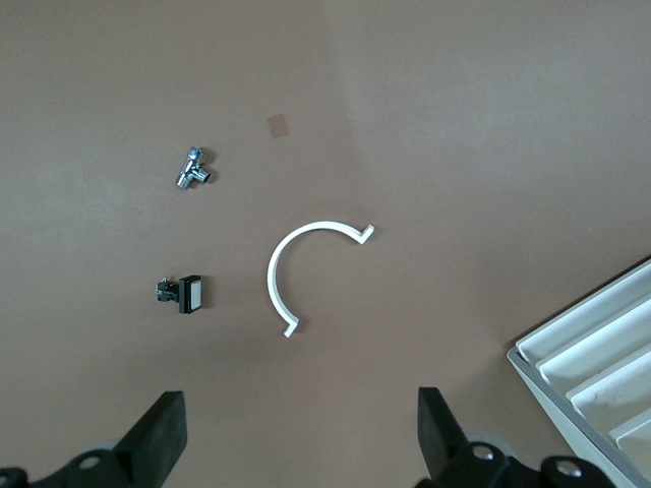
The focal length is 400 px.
Question: Gripper aimed at the white curved strip at column 317, row 226, within 40 mm?
Answer: No.

